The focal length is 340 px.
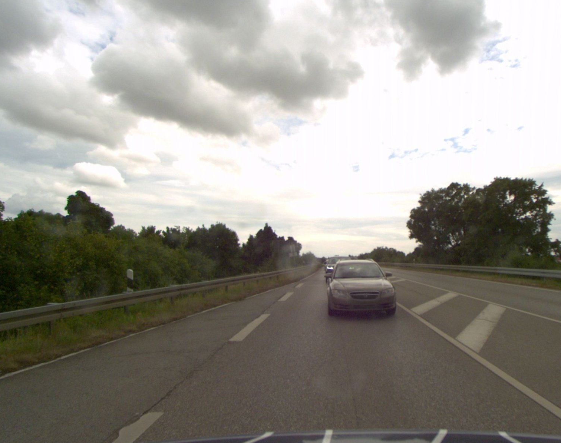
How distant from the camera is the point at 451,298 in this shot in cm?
1151

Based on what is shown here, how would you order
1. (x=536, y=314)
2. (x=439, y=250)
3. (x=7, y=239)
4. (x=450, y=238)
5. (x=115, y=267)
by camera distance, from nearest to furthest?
1. (x=536, y=314)
2. (x=7, y=239)
3. (x=115, y=267)
4. (x=439, y=250)
5. (x=450, y=238)

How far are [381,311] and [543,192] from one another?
2667 cm

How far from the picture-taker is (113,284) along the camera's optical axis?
2054cm

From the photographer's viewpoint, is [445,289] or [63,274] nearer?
[445,289]

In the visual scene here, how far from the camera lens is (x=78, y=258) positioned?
64.1 feet

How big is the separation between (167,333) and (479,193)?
120 ft

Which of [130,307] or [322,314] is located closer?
[130,307]

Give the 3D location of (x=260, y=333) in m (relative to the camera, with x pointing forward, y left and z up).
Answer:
(7.37, 0.40, -2.49)

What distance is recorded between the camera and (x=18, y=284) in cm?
1611

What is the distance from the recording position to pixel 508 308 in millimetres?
8789

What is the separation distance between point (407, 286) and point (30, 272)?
17.9 metres

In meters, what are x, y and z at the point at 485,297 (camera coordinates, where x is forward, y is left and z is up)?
(11.43, -7.73, -2.78)

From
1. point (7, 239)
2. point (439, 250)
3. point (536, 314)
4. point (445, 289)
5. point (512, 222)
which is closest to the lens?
point (536, 314)

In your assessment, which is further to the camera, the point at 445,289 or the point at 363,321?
the point at 445,289

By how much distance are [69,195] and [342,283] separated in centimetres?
2637

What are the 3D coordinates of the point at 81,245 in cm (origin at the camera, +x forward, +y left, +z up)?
(2000, 1049, -144)

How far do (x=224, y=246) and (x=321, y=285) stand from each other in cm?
3899

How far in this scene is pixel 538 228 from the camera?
24.3 meters

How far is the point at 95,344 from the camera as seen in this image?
692 cm

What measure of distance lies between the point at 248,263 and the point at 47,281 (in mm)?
47038

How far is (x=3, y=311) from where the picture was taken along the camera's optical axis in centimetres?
1554

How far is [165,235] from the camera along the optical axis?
77022mm
